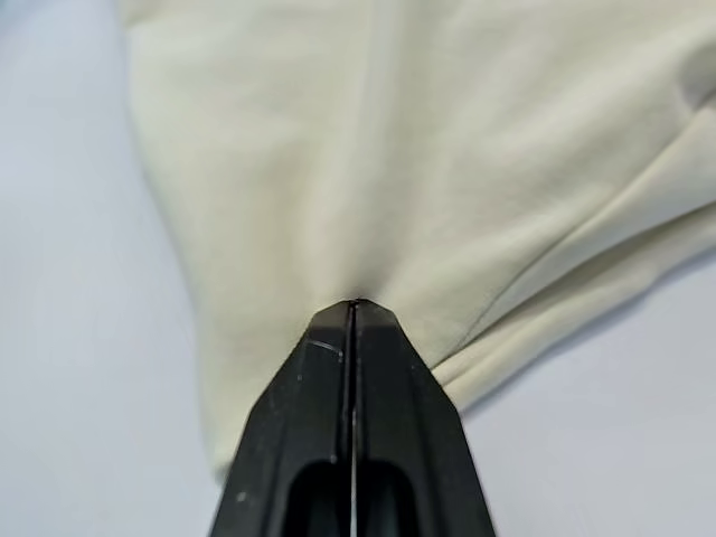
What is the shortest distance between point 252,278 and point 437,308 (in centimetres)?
5.4

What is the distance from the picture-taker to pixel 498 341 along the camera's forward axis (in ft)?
0.303

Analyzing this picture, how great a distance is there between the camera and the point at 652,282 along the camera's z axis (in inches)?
3.87

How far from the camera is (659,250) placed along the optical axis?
0.097 metres

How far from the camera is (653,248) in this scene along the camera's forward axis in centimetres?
9.7

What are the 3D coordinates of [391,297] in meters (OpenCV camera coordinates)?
(0.009, 0.003, 0.095)

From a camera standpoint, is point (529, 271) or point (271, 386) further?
point (529, 271)

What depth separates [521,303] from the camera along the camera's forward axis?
0.310 feet

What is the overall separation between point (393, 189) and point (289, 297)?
0.043 metres

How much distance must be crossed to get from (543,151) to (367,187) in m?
0.049

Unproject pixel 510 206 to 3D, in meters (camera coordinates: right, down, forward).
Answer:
(0.042, -0.023, 0.094)

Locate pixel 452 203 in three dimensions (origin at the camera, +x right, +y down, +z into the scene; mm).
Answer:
(27, -24, 97)

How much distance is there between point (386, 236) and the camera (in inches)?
3.82

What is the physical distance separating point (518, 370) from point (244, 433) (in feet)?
0.238

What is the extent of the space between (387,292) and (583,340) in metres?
0.056

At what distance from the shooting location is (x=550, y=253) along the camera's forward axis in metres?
0.093

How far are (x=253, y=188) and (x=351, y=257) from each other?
0.039 meters

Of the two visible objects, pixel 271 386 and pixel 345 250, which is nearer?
pixel 271 386

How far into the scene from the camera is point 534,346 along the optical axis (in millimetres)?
93

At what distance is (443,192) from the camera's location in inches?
3.85
